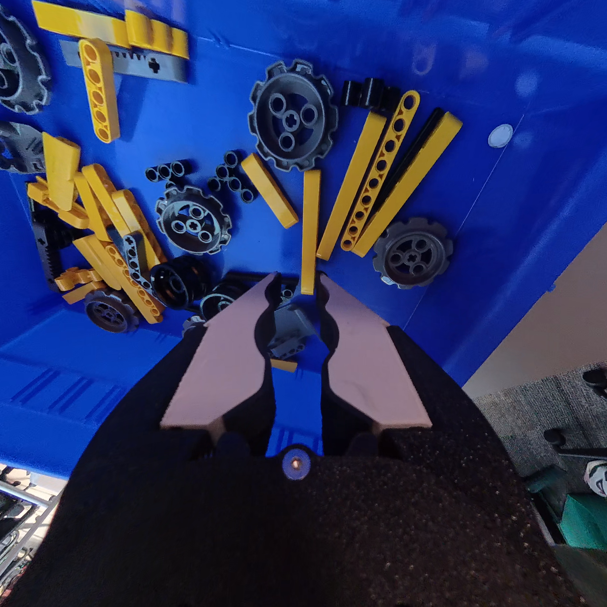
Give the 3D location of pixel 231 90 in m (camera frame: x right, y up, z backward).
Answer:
(-0.033, 0.097, -0.116)

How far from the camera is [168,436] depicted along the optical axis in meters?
0.061

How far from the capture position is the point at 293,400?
18.7 centimetres

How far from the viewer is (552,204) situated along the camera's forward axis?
0.087 m

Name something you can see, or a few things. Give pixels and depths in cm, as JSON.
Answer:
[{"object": "long yellow beam", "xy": [310, 223], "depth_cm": 13.7}, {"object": "grey block", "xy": [291, 325], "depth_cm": 17.4}, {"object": "blue bin", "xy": [427, 49], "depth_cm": 7.7}]

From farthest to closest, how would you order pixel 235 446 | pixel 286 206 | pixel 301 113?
pixel 286 206 > pixel 301 113 > pixel 235 446

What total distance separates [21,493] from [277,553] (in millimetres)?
2095

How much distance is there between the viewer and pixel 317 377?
0.672 feet

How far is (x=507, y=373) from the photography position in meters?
0.183

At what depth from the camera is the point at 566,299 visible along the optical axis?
5.83 inches

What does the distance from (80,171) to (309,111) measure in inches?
5.35

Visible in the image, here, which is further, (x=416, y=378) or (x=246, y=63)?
(x=246, y=63)

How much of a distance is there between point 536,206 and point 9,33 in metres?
0.221

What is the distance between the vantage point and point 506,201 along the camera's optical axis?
107 mm

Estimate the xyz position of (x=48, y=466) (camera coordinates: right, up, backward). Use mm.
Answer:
(-134, -85, -134)

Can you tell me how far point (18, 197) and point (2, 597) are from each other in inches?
274.29

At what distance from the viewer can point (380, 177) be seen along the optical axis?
0.397 ft

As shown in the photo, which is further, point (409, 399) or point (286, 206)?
point (286, 206)
